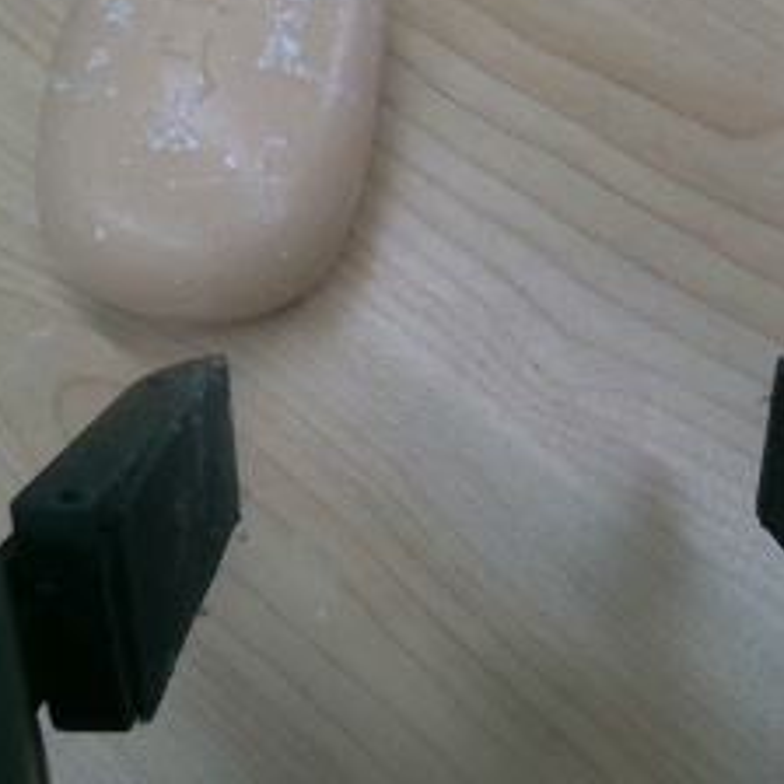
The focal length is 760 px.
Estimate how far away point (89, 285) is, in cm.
12.4
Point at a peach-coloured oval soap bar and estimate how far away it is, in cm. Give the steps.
Pixel: (208, 124)
Endpoints: (40, 133), (369, 133)
Size in pixels = 369 - 40 = 329 px
Real size ~ 5.4 cm
Distance from the camera = focal length * real size / size in pixels = 760 * 5.4 / 329 = 12.5 cm
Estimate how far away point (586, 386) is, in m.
0.13
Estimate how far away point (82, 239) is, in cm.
12.0
